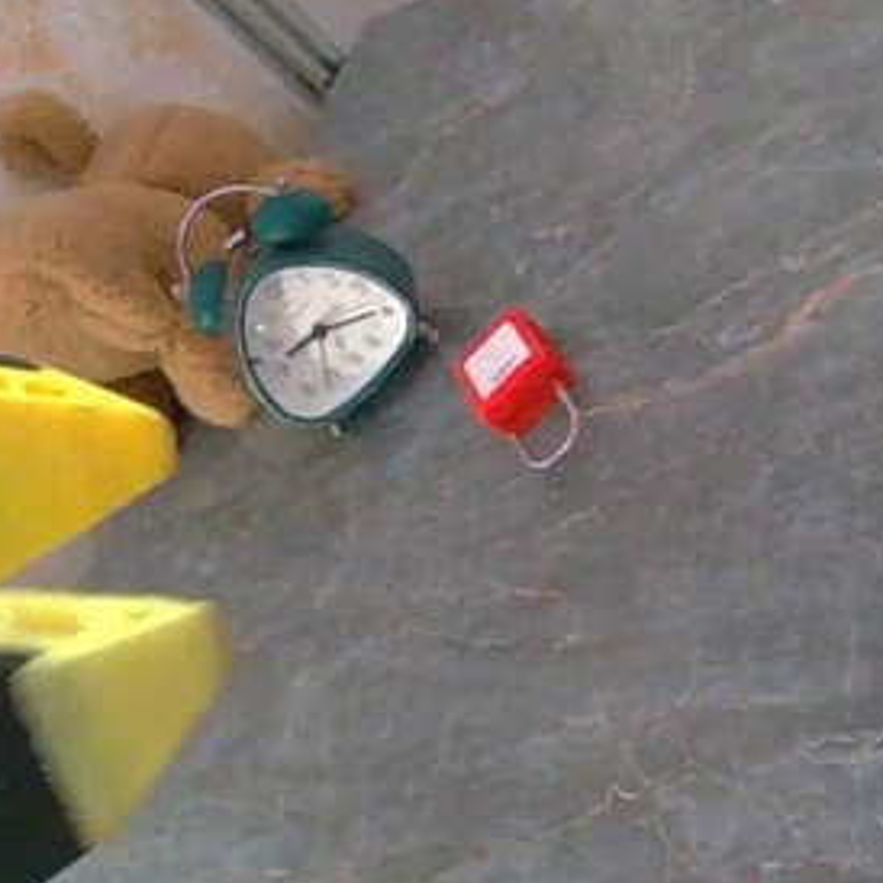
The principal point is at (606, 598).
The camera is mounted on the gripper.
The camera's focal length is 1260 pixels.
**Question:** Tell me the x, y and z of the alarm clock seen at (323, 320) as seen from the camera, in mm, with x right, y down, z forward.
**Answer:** (-128, -126, 572)

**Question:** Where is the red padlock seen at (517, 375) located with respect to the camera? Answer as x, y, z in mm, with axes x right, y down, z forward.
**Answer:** (-36, -90, 507)

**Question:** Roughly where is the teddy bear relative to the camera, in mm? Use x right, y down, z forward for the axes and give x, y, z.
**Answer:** (-267, -155, 619)

